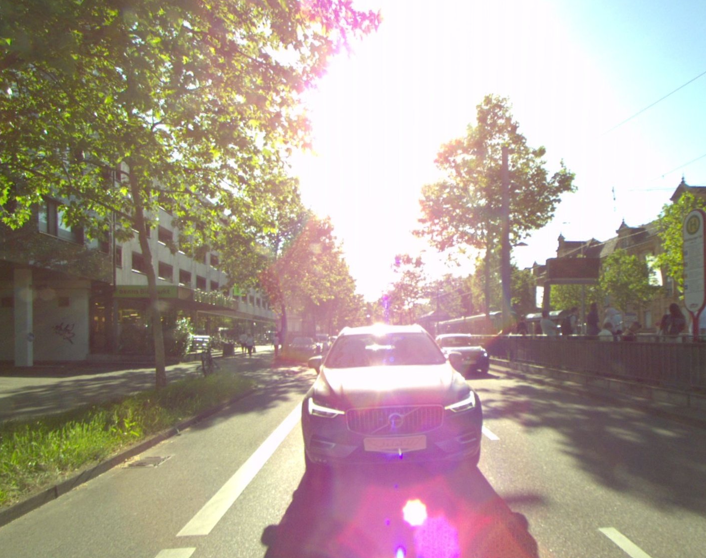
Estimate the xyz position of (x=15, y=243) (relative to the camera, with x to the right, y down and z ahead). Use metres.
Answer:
(-12.54, -1.19, 18.55)

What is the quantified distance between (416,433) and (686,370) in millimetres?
5779

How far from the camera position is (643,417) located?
23.7 feet

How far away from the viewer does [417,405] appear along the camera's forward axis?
437cm

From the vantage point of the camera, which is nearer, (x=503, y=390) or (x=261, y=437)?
(x=261, y=437)

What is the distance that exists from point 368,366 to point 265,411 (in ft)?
11.8

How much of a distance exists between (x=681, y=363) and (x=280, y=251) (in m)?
22.5

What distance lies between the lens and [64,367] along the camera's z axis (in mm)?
21887

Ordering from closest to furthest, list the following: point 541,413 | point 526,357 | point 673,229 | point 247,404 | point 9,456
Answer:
1. point 9,456
2. point 541,413
3. point 247,404
4. point 526,357
5. point 673,229

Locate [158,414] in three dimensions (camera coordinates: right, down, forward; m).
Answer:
(-3.42, 2.44, 8.19)

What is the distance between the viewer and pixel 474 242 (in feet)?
69.3

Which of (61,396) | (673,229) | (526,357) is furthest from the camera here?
(673,229)

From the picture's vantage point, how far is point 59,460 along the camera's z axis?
5.67 m

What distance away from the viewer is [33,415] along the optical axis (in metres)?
9.59

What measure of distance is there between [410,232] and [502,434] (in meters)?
16.6

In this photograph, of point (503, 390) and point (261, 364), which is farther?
point (261, 364)

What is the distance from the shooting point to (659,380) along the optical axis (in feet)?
25.4

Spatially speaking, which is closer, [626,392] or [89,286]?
[626,392]

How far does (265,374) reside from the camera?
18.9 metres

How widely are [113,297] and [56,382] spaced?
1043cm

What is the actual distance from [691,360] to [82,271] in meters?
23.9

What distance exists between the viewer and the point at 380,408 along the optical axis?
14.5ft

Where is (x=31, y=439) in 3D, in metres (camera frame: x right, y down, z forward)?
(-4.11, 2.09, 6.02)
